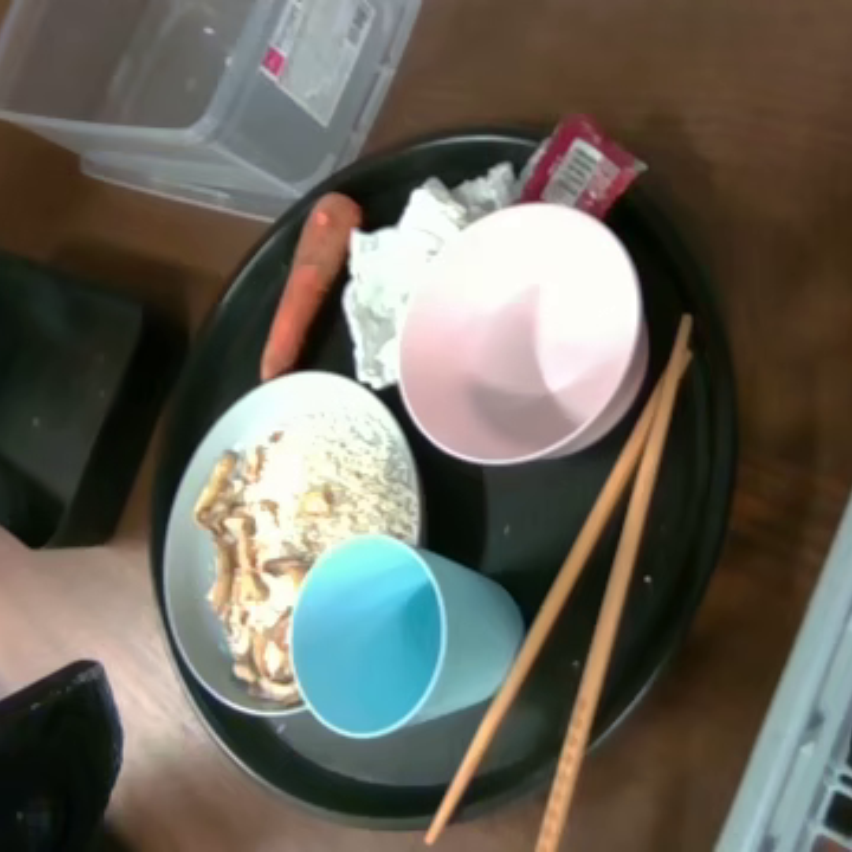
Query: Is the gap between the fingertips and the bowl at (521,332) smaller than 10 centimeters? Reply YES or NO.
Result: NO.
